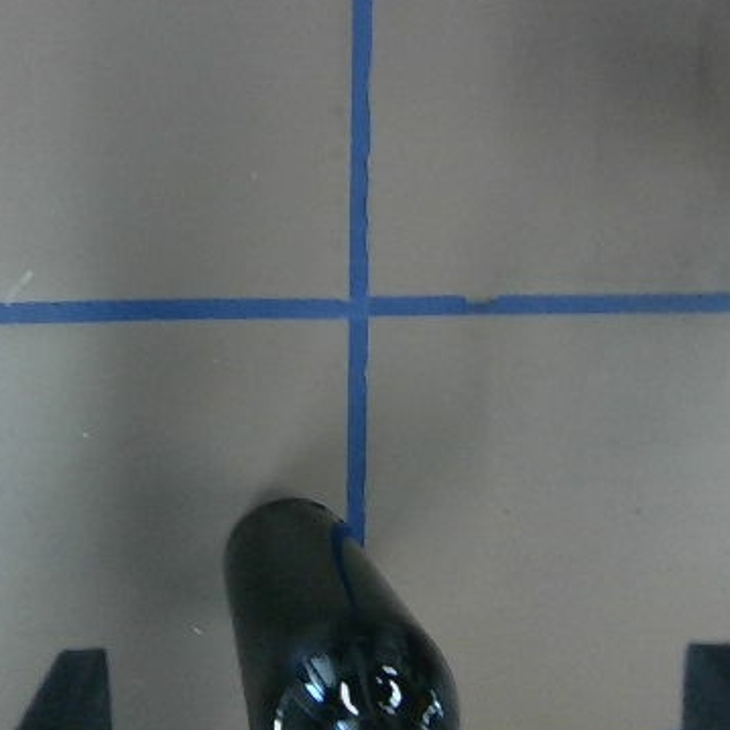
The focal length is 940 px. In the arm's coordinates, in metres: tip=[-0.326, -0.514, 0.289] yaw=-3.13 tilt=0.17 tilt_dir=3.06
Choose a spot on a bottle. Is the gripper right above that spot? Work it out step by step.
Bottle: pixel (348, 692)
Going straight down, the gripper lands at: (237, 377)
Error right in the image ≈ 0.018 m
Error up in the image ≈ -0.070 m
Image right, in the arm's axes = (cos(yaw), sin(yaw)) = (cos(-3.13), sin(-3.13)) = (-1.000, -0.012)
Image up, in the arm's axes = (-sin(yaw), cos(yaw)) = (0.012, -1.000)
Move = error right · image right + error up · image up = 0.018 · (-1.000, -0.012) + (-0.070) · (0.012, -1.000) = (-0.019, 0.070) m
New position = tip + move = (-0.326, -0.514) + (-0.019, 0.070) = (-0.345, -0.444) m
Length of the move = √((-0.019)² + 0.070²) = 0.073 m
Lined up (within 0.02 m)? 0.073 ≥ 0.02, so no
